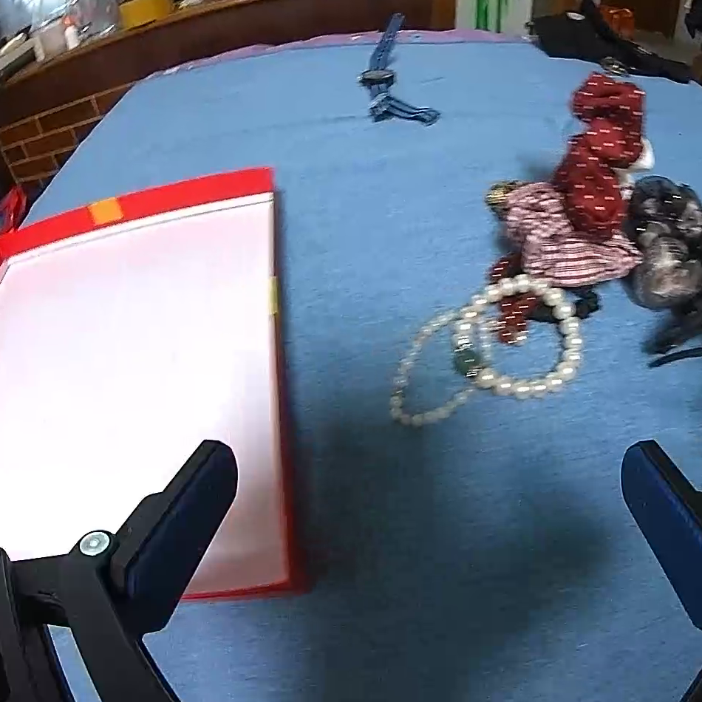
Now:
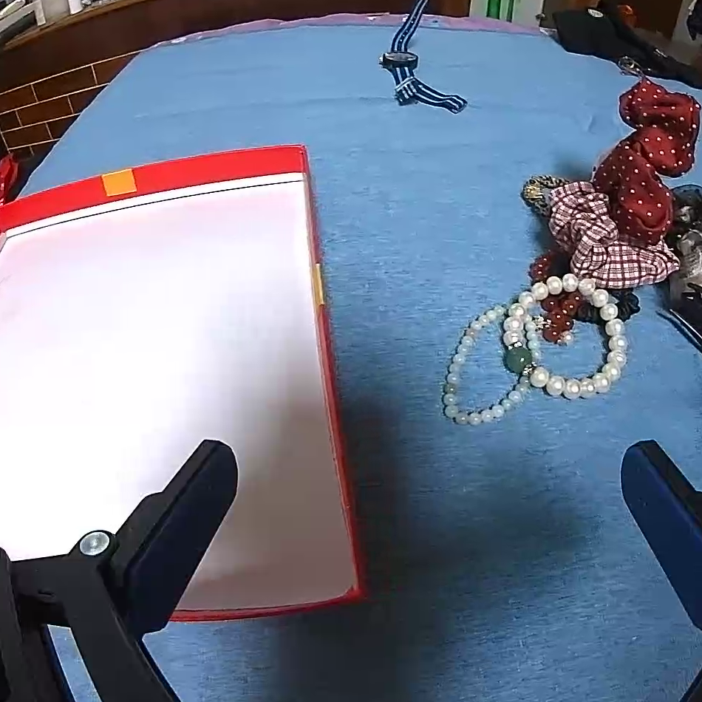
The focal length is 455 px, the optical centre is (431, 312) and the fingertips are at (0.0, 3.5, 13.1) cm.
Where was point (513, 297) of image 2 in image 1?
[466, 300]
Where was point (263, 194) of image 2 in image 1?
[235, 215]
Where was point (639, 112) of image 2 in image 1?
[584, 106]
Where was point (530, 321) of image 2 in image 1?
[484, 323]
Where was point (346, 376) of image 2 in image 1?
[299, 384]
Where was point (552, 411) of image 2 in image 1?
[500, 411]
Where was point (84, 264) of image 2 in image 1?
[75, 287]
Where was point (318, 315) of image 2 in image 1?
[271, 326]
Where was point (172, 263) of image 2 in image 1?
[151, 283]
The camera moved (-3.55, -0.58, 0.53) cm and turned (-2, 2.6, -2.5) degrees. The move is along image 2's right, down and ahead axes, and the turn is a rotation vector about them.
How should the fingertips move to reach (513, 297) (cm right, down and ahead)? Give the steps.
Same point in image 1: (466, 300)
Lens distortion: small
With the camera's turn undone = (466, 300) rotated by (2, -2.6, 2.5) degrees = (446, 285)
Shift in x = 446 - 513 = -67 px
Pixels from centre = 446 - 431 = 15 px
Depth = (focal length * move right - pixels from centre * move ahead) / shift = (455 * (-3.55) - 15 * 0.53) / (-67) = (-1615.25 - 7.95) / (-67) = -1623.2 / (-67) = 24.2 cm
Right of the camera = (x - centre x) * depth / focal length = (513 - 431) * 24.2 / 455 = 4.4 cm
Down from the camera = (y - centre y) * depth / focal length = (297 - 312) * 24.2 / 455 = -0.8 cm
Offset = (right, down, depth) - fingertips = (4.4, -0.8, 24.2) - (0.0, 3.5, 13.1) = (4.4, -4.3, 11.1) cm
Would closing now pinch that exact spot? no
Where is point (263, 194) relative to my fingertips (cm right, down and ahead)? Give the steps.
Same point in image 1: (235, 215)
Lens distortion: too large to triangulate
Depth ~ 27.8 cm
Right of the camera ~ -11.0 cm
Down from the camera ~ -7.7 cm
Offset = (right, down, depth) - fingertips = (-11.0, -7.7, 27.8) - (0.0, 3.5, 13.1) = (-11.0, -11.2, 14.7) cm
Would closing now pinch that exact spot? no
